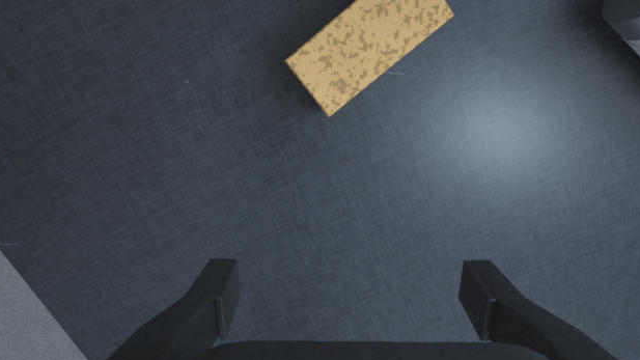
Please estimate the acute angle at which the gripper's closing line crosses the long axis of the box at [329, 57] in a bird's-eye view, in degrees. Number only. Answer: 39
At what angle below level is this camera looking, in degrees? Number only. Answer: 72
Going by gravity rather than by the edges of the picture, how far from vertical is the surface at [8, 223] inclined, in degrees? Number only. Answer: 90
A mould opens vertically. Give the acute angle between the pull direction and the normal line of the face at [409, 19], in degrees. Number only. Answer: 0
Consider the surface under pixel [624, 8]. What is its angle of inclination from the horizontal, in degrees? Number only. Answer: 90
